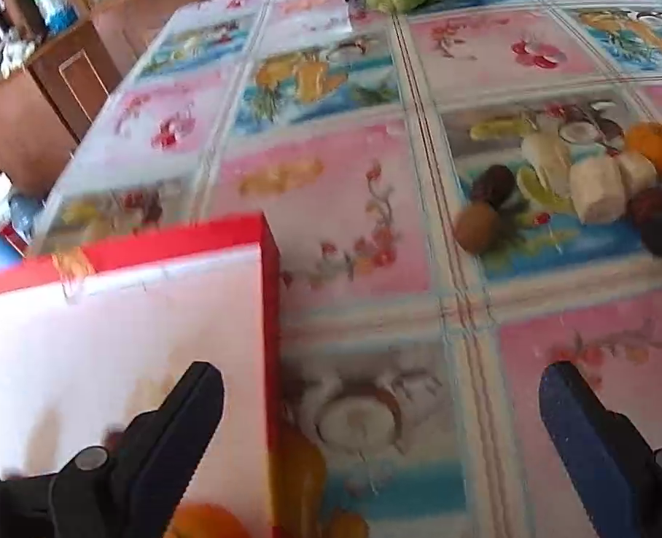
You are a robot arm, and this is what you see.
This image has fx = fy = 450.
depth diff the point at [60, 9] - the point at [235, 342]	81.2 centimeters.
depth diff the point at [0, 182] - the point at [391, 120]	114.4 centimeters.
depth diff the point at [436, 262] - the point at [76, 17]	-85.7 centimeters.
